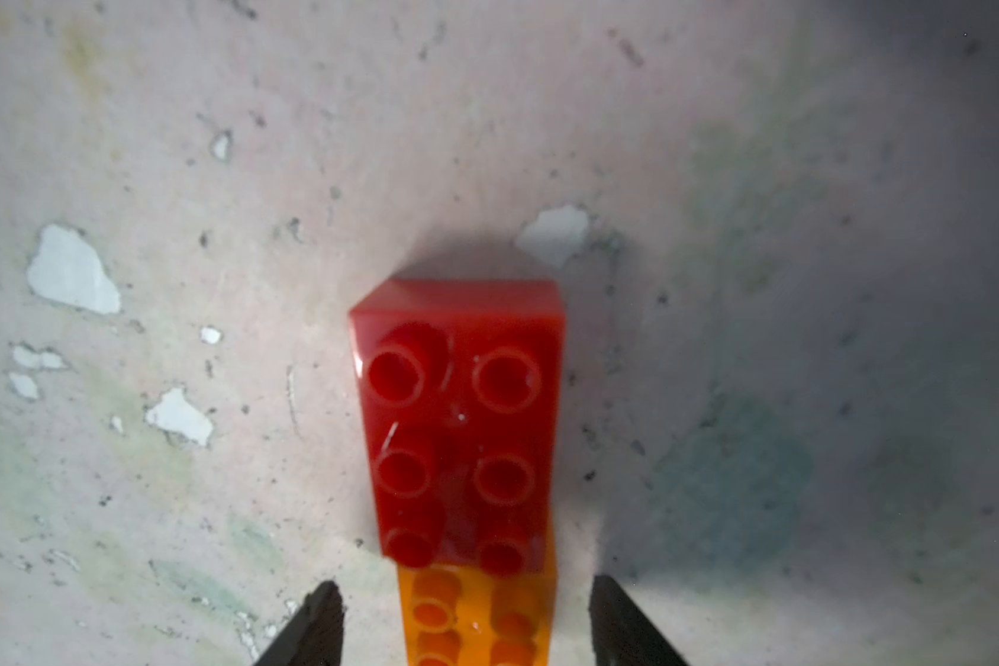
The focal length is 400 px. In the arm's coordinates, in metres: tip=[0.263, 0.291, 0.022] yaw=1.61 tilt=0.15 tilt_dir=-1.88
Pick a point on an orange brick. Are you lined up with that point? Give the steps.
Orange brick: pixel (473, 640)
Spot straight below the gripper: (458, 594)
Error right in the image ≈ 0.005 m
Error up in the image ≈ 0.001 m
Image right, in the arm's axes = (cos(yaw), sin(yaw)) = (cos(1.61), sin(1.61)) = (-0.039, 0.999)
Image up, in the arm's axes = (-sin(yaw), cos(yaw)) = (-0.999, -0.039)
Move = error right · image right + error up · image up = 0.005 · (-0.039, 0.999) + 0.001 · (-0.999, -0.039) = (-0.001, 0.005) m
New position = tip + move = (0.263, 0.291) + (-0.001, 0.005) = (0.262, 0.296) m
Distance to move = √((-0.001)² + 0.005²) = 0.005 m
Lined up (within 0.02 m)? 0.005 < 0.02, so yes
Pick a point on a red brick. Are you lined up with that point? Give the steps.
Red brick: pixel (460, 418)
Spot straight below the gripper: (458, 594)
Error right in the image ≈ 0.002 m
Error up in the image ≈ 0.052 m
Image right, in the arm's axes = (cos(yaw), sin(yaw)) = (cos(1.61), sin(1.61)) = (-0.039, 0.999)
Image up, in the arm's axes = (-sin(yaw), cos(yaw)) = (-0.999, -0.039)
Move = error right · image right + error up · image up = 0.002 · (-0.039, 0.999) + 0.052 · (-0.999, -0.039) = (-0.052, 0.000) m
New position = tip + move = (0.263, 0.291) + (-0.052, 0.000) = (0.211, 0.291) m
Distance to move = √((-0.052)² + 0.000²) = 0.052 m
Lined up (within 0.02 m)? 0.052 ≥ 0.02, so no
